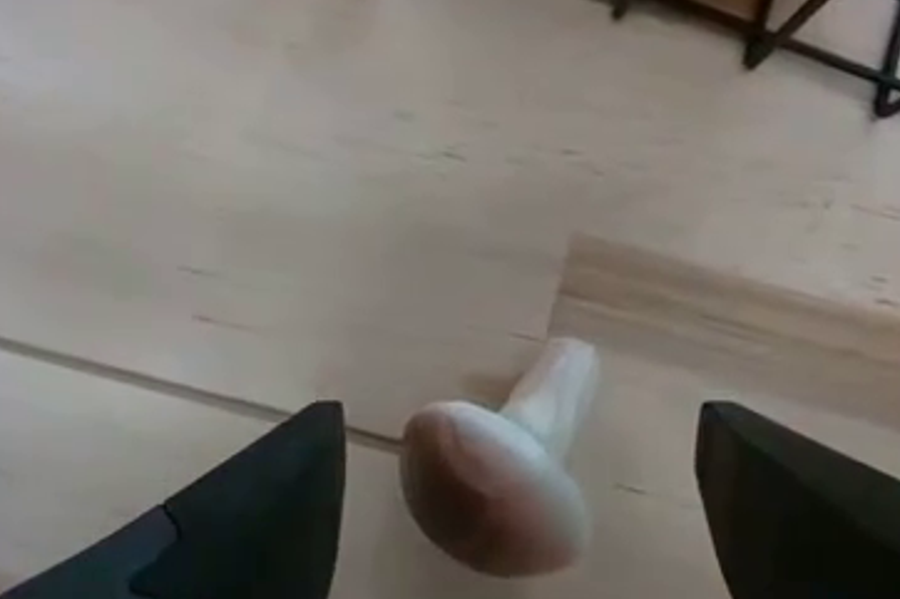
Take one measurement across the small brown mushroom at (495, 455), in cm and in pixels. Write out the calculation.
Physical span ≈ 2.2 cm
Endpoints: (404, 449), (565, 460)
Span in the image = √((565 − 404)² + (460 − 449)²) = 161 px
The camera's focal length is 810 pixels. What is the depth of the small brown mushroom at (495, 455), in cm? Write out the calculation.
Distance from the camera = focal length × physical span / span in the image = 810 × 2.2 / 161 = 11.1 cm
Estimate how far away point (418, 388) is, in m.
0.13
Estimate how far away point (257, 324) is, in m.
0.13
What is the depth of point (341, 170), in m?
0.14
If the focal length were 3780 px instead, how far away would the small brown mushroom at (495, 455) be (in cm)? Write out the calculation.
Distance from the camera = focal length × physical span / span in the image = 3780 × 2.2 / 161 = 51.7 cm
